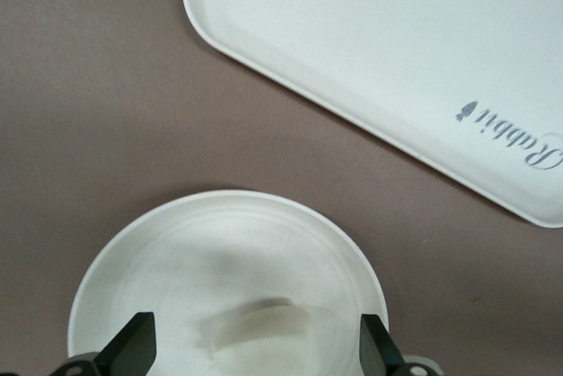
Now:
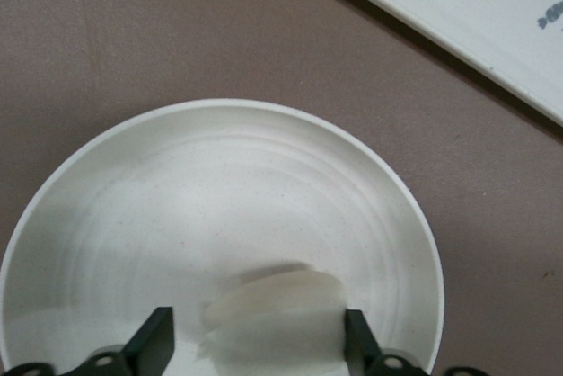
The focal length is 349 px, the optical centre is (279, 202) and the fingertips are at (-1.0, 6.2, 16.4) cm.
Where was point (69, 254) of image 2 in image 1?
[115, 295]
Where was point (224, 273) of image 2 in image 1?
[227, 306]
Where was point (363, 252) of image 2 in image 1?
[331, 288]
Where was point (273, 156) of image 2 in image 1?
[262, 221]
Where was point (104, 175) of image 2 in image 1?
[139, 240]
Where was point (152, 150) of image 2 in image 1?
[173, 221]
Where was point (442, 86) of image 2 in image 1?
[387, 164]
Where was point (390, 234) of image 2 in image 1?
[349, 275]
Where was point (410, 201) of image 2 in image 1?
[361, 256]
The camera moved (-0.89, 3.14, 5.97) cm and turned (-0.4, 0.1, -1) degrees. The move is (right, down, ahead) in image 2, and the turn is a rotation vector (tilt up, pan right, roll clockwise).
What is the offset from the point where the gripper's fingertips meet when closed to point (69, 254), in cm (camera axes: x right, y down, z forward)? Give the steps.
Match in image 1: (115, 295)
Lens distortion: small
Without the rotation = (115, 295) rotated by (0.4, -0.1, 1) degrees = (113, 290)
Shift in x = 113 - 69 = 44 px
Pixels from centre = 113 - 279 = -166 px
Depth = (focal length * move right - pixels from centre * move ahead) / shift = (349 * (-0.89) - (-166) * 5.97) / 44 = (-310.61 - (-991.02)) / 44 = 680.41 / 44 = 15.5 cm
Right of the camera = (x - centre x) * depth / focal length = (69 - 279) * 15.5 / 349 = -9.3 cm
Down from the camera = (y - centre y) * depth / focal length = (254 - 202) * 15.5 / 349 = 2.3 cm
Offset = (right, down, depth) - fingertips = (-9.3, 2.3, 15.5) - (-1.0, 6.2, 16.4) = (-8.3, -3.9, -0.9) cm
Between the fingers? no
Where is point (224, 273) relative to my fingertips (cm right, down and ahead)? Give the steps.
Match in image 1: (227, 306)
Lens distortion: small
Without the rotation = (227, 306) rotated by (0.4, -0.1, 1) degrees = (225, 302)
Shift in y = 302 - 273 = 29 px
Pixels from centre = 302 - 202 = 100 px
Depth = (focal length * move down - pixels from centre * move ahead) / shift = (349 * 3.14 - 100 * 5.97) / 29 = (1095.86 - 597) / 29 = 498.86 / 29 = 17.2 cm
Right of the camera = (x - centre x) * depth / focal length = (224 - 279) * 17.2 / 349 = -2.7 cm
Down from the camera = (y - centre y) * depth / focal length = (273 - 202) * 17.2 / 349 = 3.5 cm
Offset = (right, down, depth) - fingertips = (-2.7, 3.5, 17.2) - (-1.0, 6.2, 16.4) = (-1.7, -2.7, 0.8) cm
Between the fingers? no
